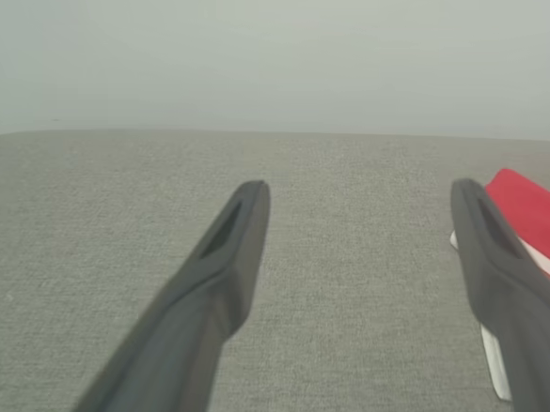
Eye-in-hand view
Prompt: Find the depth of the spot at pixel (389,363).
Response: 240 millimeters

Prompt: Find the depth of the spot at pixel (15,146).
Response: 490 millimeters

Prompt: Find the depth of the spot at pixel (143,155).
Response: 456 millimeters

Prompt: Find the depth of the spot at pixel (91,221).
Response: 361 millimeters

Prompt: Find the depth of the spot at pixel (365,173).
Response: 406 millimeters

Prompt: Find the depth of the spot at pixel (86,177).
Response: 418 millimeters

